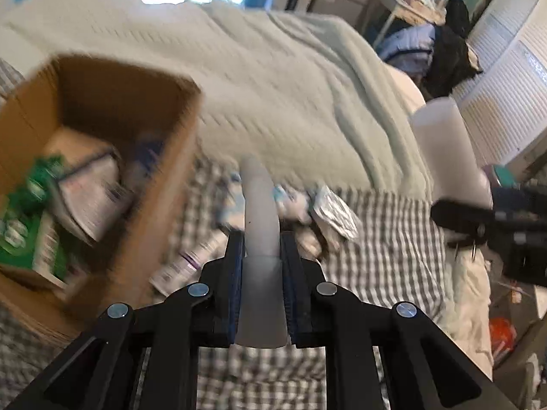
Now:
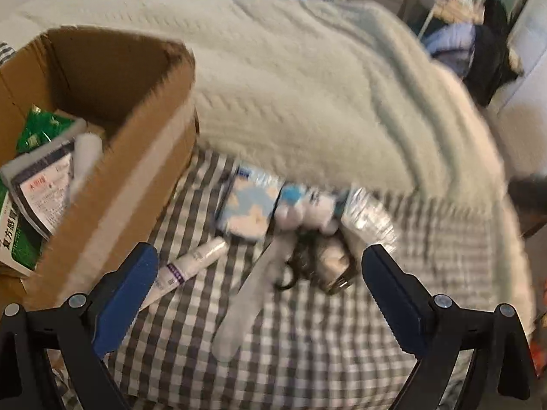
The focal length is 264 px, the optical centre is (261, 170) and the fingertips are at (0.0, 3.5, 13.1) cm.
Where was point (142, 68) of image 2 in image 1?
[153, 97]
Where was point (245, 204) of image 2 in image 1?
[239, 204]
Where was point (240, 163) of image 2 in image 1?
[230, 170]
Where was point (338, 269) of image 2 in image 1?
[314, 251]
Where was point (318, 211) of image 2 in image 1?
[295, 206]
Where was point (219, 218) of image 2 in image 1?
[219, 216]
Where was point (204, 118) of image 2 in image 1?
[200, 133]
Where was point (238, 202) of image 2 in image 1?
[234, 202]
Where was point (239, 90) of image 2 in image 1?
[225, 107]
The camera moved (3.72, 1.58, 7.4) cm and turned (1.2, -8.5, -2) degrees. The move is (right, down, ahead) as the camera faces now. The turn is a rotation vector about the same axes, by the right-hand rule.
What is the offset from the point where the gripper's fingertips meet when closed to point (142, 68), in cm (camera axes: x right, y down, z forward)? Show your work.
In image 1: (153, 97)
Lens distortion: too large to triangulate
Depth by eye ≈ 22.6 cm
Right of the camera ≈ -11.7 cm
Down from the camera ≈ -10.0 cm
Offset = (right, down, depth) − fingertips = (-11.7, -10.0, 22.6) − (0.0, 3.5, 13.1) = (-11.7, -13.5, 9.5) cm
Between the fingers? no
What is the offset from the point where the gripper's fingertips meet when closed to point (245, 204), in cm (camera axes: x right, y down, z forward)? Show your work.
In image 1: (239, 204)
Lens distortion: small
Corrected for the turn = (239, 204) rotated by (-1.2, 8.5, 2) degrees = (277, 209)
Parallax in x = 277 − 245 = 32 px
Pixels from centre = 277 − 261 = 16 px
Depth = (focal length × move right − pixels from centre × move ahead) / parallax = (264 × 3.72 − 16 × 7.4) / 32 = (982.08 − 118.4) / 32 = 863.68 / 32 = 27.0 cm
Right of the camera = (x − centre x) × depth / focal length = (245 − 261) × 27.0 / 264 = -1.6 cm
Down from the camera = (y − centre y) × depth / focal length = (204 − 170) × 27.0 / 264 = 3.5 cm
Offset = (right, down, depth) − fingertips = (-1.6, 3.5, 27.0) − (0.0, 3.5, 13.1) = (-1.6, 0.0, 13.9) cm
Between the fingers? no
